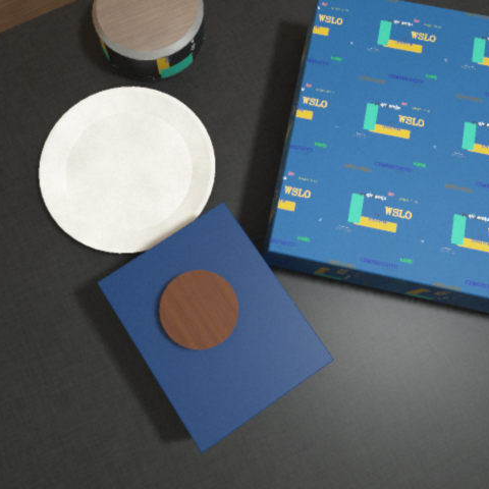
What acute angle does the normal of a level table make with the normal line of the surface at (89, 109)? 25 degrees
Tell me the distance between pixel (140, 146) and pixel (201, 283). 14 centimeters
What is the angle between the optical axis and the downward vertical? 13 degrees
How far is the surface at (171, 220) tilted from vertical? 68 degrees
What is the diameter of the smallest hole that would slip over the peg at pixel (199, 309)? 5 centimeters
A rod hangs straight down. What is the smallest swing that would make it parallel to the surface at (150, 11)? 90 degrees
